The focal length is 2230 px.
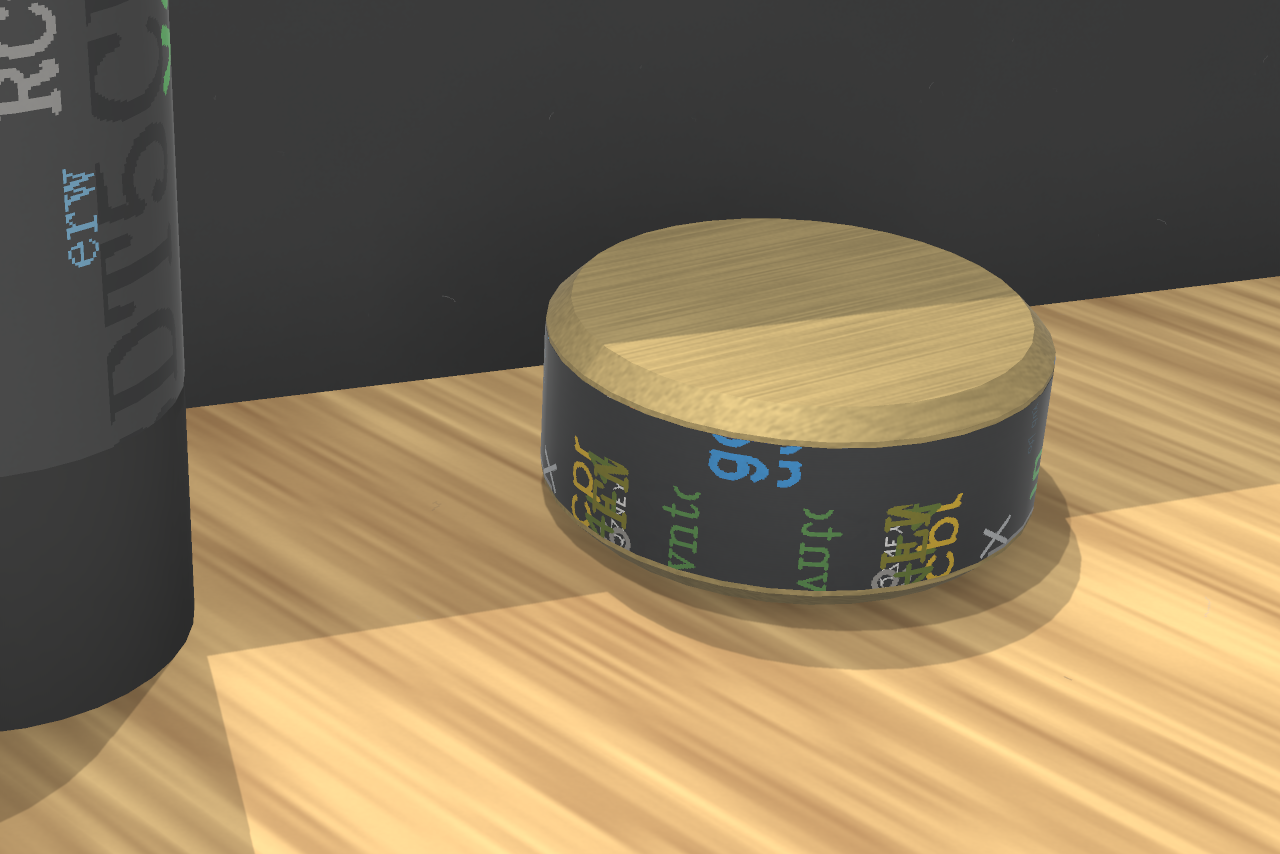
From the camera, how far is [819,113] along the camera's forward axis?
42.4 centimetres

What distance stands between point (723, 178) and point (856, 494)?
0.337 ft

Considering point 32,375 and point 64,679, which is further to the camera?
point 64,679

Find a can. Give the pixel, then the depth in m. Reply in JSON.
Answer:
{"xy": [794, 409], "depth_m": 0.336}

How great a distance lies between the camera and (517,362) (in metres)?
0.424

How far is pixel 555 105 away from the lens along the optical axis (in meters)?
0.403

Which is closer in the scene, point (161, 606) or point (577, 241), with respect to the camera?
point (161, 606)

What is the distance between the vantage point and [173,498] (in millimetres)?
320

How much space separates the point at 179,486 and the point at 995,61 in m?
0.193

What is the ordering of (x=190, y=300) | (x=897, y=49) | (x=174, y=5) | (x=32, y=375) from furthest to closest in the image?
(x=897, y=49) → (x=190, y=300) → (x=174, y=5) → (x=32, y=375)

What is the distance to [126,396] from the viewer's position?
0.302 metres

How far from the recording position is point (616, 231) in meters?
0.419

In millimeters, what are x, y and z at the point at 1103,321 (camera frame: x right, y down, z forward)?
(96, -22, 459)

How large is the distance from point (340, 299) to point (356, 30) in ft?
0.165

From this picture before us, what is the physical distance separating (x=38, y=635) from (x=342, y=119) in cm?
12.1

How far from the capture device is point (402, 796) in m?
0.302

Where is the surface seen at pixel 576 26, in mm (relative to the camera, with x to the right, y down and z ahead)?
(-11, -72, 397)

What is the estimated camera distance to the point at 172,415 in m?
0.315
